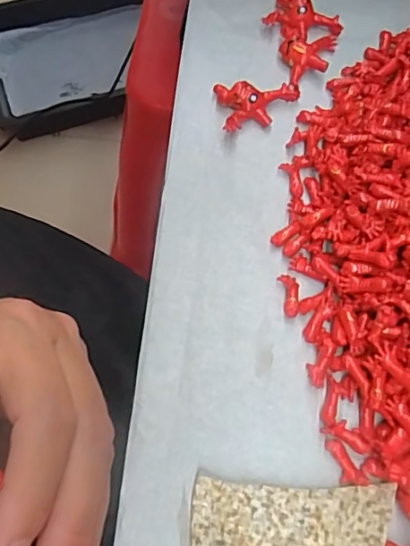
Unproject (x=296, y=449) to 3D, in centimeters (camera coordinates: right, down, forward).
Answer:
(4.2, 8.0, 25.7)

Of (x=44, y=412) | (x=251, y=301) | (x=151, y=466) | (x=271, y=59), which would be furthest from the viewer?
(x=271, y=59)

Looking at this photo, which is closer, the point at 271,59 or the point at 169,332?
the point at 169,332

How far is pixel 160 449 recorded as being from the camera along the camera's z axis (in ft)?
0.83

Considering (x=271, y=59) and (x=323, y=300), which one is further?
(x=271, y=59)

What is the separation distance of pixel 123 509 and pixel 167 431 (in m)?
0.04

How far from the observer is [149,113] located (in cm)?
62.4

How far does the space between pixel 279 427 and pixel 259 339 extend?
41 millimetres

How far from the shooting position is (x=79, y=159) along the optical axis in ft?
3.69

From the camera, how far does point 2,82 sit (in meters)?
1.14

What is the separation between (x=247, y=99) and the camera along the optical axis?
0.995ft

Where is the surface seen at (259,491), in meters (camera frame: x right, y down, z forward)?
(0.023, 0.093, 0.245)

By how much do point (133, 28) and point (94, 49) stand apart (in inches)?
4.06

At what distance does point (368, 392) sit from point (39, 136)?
1022 millimetres

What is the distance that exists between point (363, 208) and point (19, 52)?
1119 mm

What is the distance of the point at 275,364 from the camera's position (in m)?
0.27

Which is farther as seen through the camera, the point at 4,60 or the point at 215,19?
the point at 4,60

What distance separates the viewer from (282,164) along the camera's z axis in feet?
0.99

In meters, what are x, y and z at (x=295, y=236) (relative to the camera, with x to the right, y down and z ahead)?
(0.048, -0.020, 0.284)

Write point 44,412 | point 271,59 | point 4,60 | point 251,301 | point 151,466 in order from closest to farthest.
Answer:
point 44,412
point 151,466
point 251,301
point 271,59
point 4,60

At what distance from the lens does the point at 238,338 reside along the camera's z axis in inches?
10.60

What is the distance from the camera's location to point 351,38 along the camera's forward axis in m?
0.33
